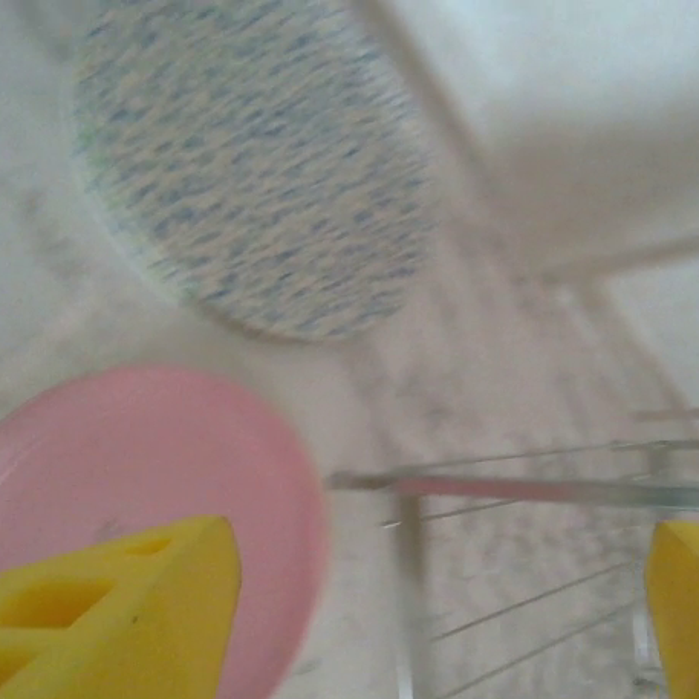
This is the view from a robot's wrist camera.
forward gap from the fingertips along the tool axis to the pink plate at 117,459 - 17cm
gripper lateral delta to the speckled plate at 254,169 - left by 12cm
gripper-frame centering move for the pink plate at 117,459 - left by 17cm and down by 12cm
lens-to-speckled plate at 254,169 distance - 38cm
